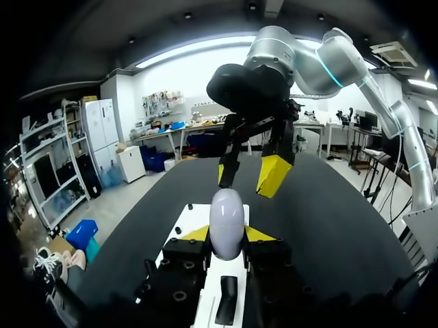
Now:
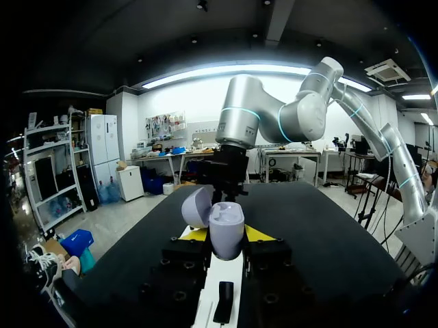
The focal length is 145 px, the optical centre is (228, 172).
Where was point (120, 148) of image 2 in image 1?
[118, 130]
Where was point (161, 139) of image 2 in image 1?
[160, 115]
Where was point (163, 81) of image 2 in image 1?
[158, 59]
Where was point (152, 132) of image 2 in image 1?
[149, 110]
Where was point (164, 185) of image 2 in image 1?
[165, 162]
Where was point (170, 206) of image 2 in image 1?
[170, 184]
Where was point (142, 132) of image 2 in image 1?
[140, 111]
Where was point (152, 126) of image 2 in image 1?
[150, 104]
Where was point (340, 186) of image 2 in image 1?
[344, 160]
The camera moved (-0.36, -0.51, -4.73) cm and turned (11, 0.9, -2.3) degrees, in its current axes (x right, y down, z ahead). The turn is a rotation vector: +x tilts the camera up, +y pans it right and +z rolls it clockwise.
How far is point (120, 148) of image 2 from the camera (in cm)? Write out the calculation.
Match in image 1: (118, 130)
Lens distortion: too large to triangulate
Depth ≈ 276.5 cm
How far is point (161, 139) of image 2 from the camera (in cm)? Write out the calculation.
Match in image 1: (160, 115)
Lens distortion: too large to triangulate
Depth ≈ 323.2 cm
